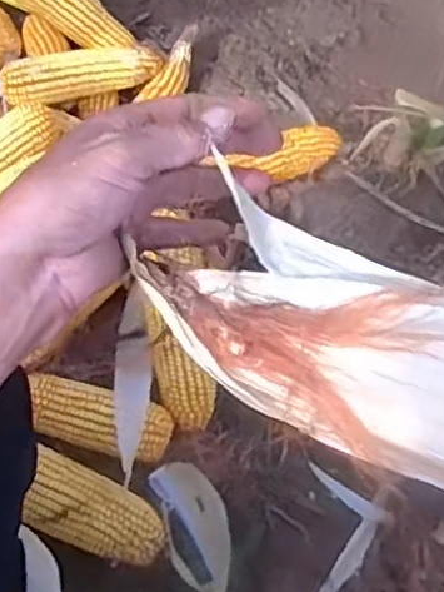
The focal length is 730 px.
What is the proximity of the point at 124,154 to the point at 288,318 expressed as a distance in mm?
99

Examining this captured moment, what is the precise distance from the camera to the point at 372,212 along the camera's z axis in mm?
906

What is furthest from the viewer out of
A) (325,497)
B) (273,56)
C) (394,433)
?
(273,56)

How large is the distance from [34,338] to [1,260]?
1.61 inches

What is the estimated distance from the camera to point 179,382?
722mm

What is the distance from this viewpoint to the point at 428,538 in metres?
0.757

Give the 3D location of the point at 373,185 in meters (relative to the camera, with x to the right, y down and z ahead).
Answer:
(0.179, -0.137, 0.918)

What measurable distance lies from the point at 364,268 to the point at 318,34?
30.28 inches

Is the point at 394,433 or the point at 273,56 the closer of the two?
the point at 394,433

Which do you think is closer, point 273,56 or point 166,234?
point 166,234

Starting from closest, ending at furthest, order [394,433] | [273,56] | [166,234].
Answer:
1. [394,433]
2. [166,234]
3. [273,56]

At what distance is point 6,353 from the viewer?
0.306m

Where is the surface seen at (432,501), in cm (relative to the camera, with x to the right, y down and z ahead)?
(19.8, 19.4, 78.3)

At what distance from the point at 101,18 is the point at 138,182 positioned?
2.122 ft

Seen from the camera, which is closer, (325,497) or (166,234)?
(166,234)

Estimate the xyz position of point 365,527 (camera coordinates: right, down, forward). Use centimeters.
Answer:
(13.1, 21.4, 75.7)

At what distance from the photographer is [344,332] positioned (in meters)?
0.319

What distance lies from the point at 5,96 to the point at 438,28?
640 millimetres

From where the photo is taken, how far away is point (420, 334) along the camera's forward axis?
1.030 feet

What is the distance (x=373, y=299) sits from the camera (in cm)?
32.7

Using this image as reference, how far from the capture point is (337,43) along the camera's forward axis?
1.013m

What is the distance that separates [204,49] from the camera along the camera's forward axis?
0.918 m

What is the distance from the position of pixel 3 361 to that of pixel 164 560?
44.5 cm
